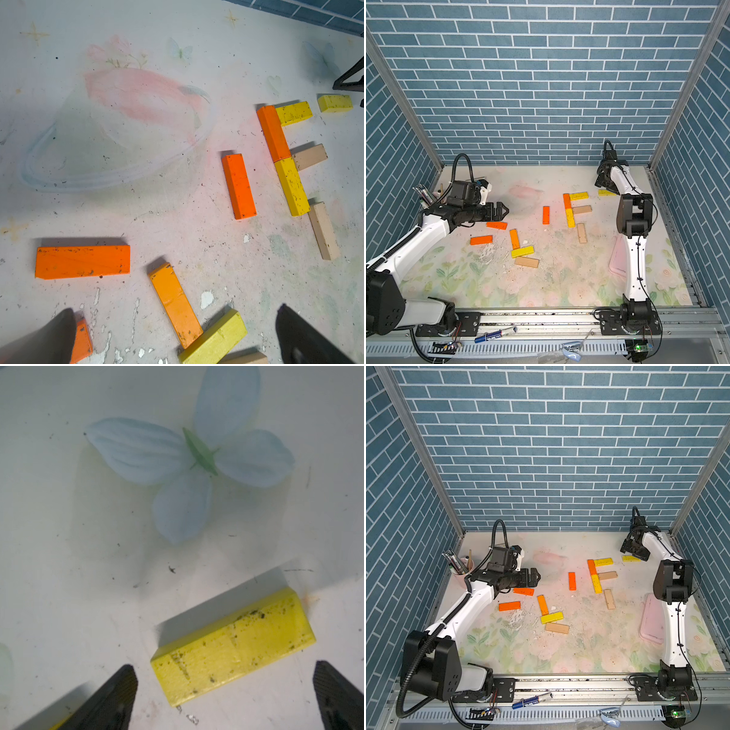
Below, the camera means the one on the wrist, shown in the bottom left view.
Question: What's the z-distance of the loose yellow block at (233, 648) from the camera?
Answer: 11.1 cm

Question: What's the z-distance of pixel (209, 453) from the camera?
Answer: 12.4 cm

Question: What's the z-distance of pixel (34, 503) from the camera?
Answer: 14.9 cm

